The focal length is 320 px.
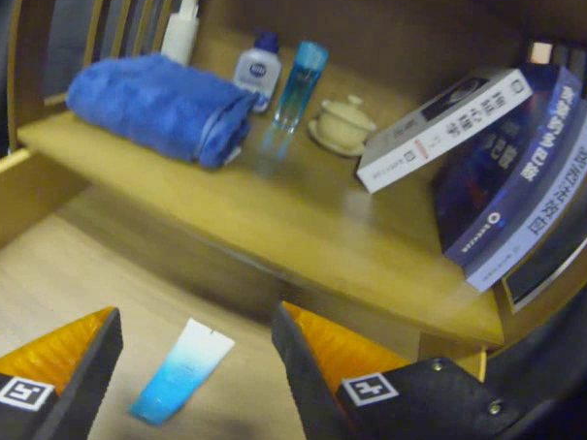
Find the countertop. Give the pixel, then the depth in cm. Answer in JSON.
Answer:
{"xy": [251, 209], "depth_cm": 25.0}

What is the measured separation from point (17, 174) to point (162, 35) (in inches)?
11.12

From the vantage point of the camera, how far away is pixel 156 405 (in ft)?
0.604

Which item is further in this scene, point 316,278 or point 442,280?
point 442,280

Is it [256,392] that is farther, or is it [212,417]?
[256,392]

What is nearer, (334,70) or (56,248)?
(56,248)

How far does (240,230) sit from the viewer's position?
0.227 meters

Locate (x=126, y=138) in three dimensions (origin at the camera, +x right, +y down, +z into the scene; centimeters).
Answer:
(-14.6, -8.4, 24.6)

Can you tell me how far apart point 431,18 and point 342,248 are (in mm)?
399

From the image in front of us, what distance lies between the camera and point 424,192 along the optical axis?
17.50 inches

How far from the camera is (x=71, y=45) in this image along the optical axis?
0.381m

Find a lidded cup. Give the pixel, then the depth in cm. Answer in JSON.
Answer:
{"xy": [343, 124], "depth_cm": 37.5}

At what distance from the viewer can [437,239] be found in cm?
34.7

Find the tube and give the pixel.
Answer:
[181,370]

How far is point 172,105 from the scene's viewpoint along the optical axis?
22.8 centimetres

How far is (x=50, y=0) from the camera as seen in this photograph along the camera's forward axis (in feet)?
0.426

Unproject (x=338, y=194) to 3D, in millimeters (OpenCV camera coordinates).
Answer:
(47, -29, 329)

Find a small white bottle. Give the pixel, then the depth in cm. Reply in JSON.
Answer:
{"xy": [258, 71], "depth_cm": 37.8}

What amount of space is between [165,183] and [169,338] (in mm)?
154

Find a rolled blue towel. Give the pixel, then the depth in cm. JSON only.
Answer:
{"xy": [159, 107], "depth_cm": 22.5}

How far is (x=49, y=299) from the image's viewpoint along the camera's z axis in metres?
0.211

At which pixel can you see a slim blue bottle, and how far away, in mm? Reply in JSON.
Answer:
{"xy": [298, 84], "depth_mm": 373}

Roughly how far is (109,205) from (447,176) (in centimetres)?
45.2
